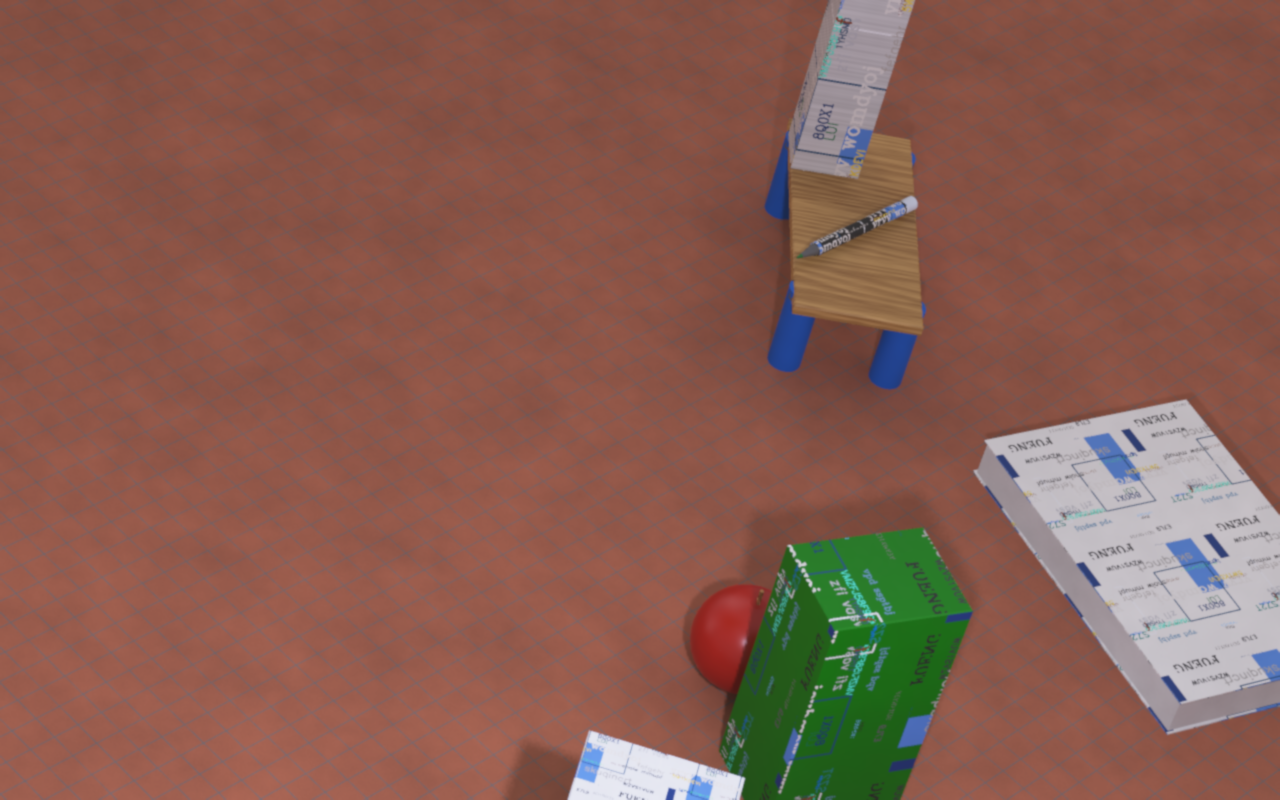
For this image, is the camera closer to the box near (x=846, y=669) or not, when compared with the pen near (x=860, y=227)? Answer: yes
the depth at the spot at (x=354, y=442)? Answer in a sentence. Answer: From the lens, the spot at (x=354, y=442) is about 2.16m away.
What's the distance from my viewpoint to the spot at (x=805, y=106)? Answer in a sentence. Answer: The camera is separated from the spot at (x=805, y=106) by 2.32m.
